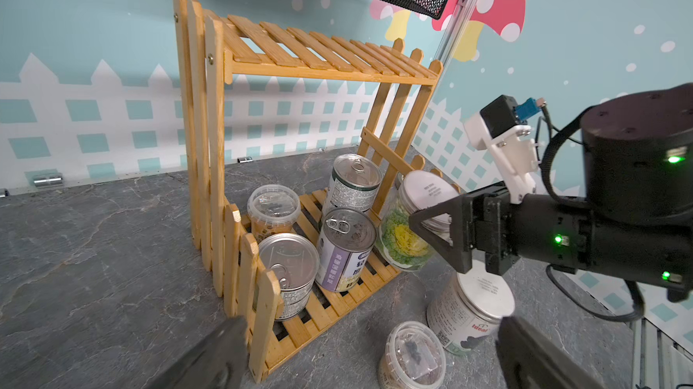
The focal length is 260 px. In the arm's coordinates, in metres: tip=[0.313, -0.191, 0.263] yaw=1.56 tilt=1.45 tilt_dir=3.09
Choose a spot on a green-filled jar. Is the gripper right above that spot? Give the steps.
Green-filled jar: at (399, 238)
Spot straight below the gripper: below the image
Offset right in the image ≈ 0.080 m
Offset up in the image ≈ 0.192 m
Image right, in the arm's axes = (cos(yaw), sin(yaw)) = (cos(1.56), sin(1.56)) = (0.011, 1.000)
Image up, in the arm's axes = (-sin(yaw), cos(yaw)) = (-1.000, 0.011)
Move = offset right × image right + offset up × image up = 0.080 × (0.011, 1.000) + 0.192 × (-1.000, 0.011) = (-0.191, 0.082) m
Goal = tip + move = (0.313, -0.191) + (-0.191, 0.082) = (0.122, -0.109) m
Length of the move = √((-0.191)² + 0.082²) = 0.208 m
Lined up (within 0.02 m)? 0.208 ≥ 0.02, so no
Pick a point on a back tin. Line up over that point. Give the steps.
Back tin: at (356, 182)
Spot straight below the gripper: below the image
Offset right in the image ≈ 0.013 m
Offset up in the image ≈ 0.252 m
Image right, in the arm's axes = (cos(yaw), sin(yaw)) = (cos(1.56), sin(1.56)) = (0.011, 1.000)
Image up, in the arm's axes = (-sin(yaw), cos(yaw)) = (-1.000, 0.011)
Move = offset right × image right + offset up × image up = 0.013 × (0.011, 1.000) + 0.252 × (-1.000, 0.011) = (-0.252, 0.016) m
Goal = tip + move = (0.313, -0.191) + (-0.252, 0.016) = (0.061, -0.175) m
Length of the move = √((-0.252)² + 0.016²) = 0.253 m
Lined up before the move (within 0.02 m)? 0.253 ≥ 0.02, so no
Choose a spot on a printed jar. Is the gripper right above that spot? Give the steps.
Printed jar: at (470, 307)
Spot straight below the gripper: below the image
Offset right in the image ≈ 0.182 m
Offset up in the image ≈ 0.141 m
Image right, in the arm's axes = (cos(yaw), sin(yaw)) = (cos(1.56), sin(1.56)) = (0.011, 1.000)
Image up, in the arm's axes = (-sin(yaw), cos(yaw)) = (-1.000, 0.011)
Move = offset right × image right + offset up × image up = 0.182 × (0.011, 1.000) + 0.141 × (-1.000, 0.011) = (-0.139, 0.184) m
Goal = tip + move = (0.313, -0.191) + (-0.139, 0.184) = (0.174, -0.007) m
Length of the move = √((-0.139)² + 0.184²) = 0.231 m
Lined up (within 0.02 m)? 0.231 ≥ 0.02, so no
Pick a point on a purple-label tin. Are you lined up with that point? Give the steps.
Purple-label tin: at (345, 247)
Spot straight below the gripper: below the image
Offset right in the image ≈ 0.013 m
Offset up in the image ≈ 0.174 m
Image right, in the arm's axes = (cos(yaw), sin(yaw)) = (cos(1.56), sin(1.56)) = (0.011, 1.000)
Image up, in the arm's axes = (-sin(yaw), cos(yaw)) = (-1.000, 0.011)
Move = offset right × image right + offset up × image up = 0.013 × (0.011, 1.000) + 0.174 × (-1.000, 0.011) = (-0.174, 0.015) m
Goal = tip + move = (0.313, -0.191) + (-0.174, 0.015) = (0.139, -0.176) m
Length of the move = √((-0.174)² + 0.015²) = 0.175 m
Lined up (within 0.02 m)? 0.175 ≥ 0.02, so no
